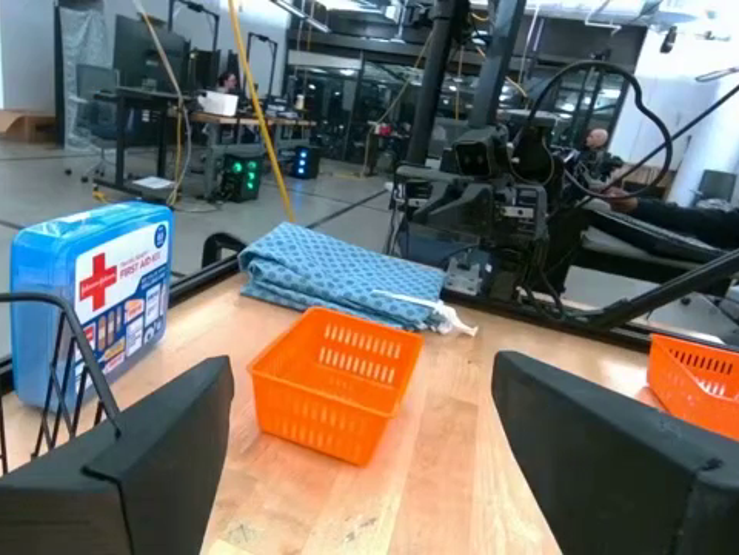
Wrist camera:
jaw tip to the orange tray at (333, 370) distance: 0.392 m
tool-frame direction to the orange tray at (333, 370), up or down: down
